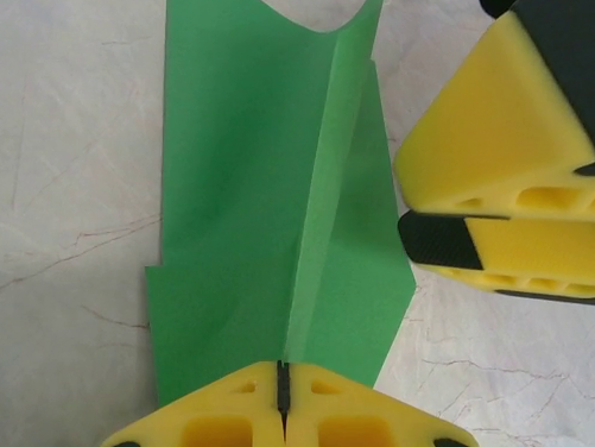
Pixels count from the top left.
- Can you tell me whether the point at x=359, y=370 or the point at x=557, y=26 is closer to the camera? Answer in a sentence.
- Of the point at x=557, y=26 and the point at x=359, y=370, the one nearer the lens is the point at x=557, y=26.
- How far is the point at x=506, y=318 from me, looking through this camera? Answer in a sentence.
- The point at x=506, y=318 appears at a camera distance of 21.1 cm.
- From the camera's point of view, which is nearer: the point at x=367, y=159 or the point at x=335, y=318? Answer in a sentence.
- Looking at the point at x=367, y=159 and the point at x=335, y=318, the camera sits closer to the point at x=335, y=318.
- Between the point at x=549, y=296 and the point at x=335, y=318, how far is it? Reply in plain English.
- Straight-line distance, the point at x=335, y=318 to the point at x=549, y=296: 6.7 cm.
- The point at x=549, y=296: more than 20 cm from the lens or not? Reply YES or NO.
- NO
